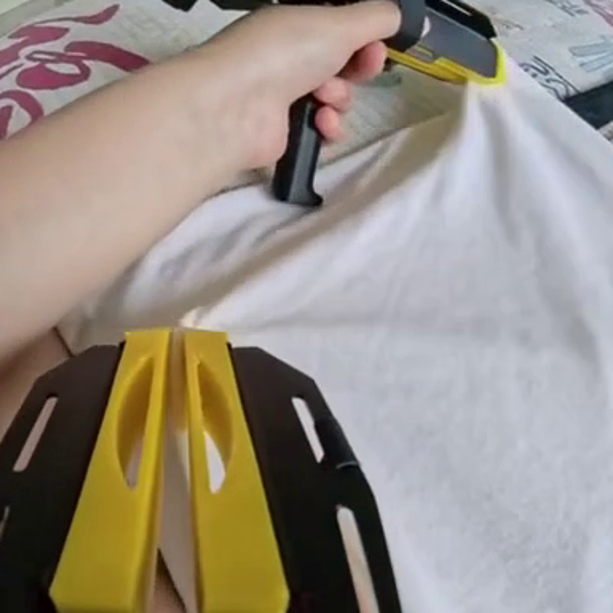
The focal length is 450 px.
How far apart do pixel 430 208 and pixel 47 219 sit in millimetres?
204

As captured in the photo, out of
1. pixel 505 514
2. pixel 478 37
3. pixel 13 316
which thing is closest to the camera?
pixel 13 316

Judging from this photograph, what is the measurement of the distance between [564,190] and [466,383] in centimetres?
17.4

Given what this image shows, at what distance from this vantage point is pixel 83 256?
0.15m

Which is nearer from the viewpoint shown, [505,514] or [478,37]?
[505,514]

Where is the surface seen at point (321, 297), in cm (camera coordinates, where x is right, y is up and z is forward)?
(0.7, 0.4, 21.7)

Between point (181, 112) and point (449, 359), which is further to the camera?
point (449, 359)

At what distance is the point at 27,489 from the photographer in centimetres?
6.2

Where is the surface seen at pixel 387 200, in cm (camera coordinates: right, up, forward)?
(4.7, 6.0, 25.6)

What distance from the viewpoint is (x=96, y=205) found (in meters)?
0.15

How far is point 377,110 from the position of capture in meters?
0.31

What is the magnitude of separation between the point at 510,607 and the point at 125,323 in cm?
22.2

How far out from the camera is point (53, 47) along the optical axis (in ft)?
1.10

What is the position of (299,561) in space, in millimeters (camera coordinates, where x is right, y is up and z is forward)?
(1, -39, 63)

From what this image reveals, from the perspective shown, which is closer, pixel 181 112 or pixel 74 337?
pixel 181 112

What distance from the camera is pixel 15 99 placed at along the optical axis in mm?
298

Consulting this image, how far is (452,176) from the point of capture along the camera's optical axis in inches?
10.90

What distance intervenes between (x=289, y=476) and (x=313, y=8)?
0.634ft

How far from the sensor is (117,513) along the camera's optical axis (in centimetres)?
6.3

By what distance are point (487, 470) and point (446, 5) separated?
0.773ft

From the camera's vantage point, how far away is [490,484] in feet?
0.61

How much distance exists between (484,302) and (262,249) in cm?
11.8

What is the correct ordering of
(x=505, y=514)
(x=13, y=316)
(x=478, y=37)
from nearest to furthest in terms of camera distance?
1. (x=13, y=316)
2. (x=505, y=514)
3. (x=478, y=37)
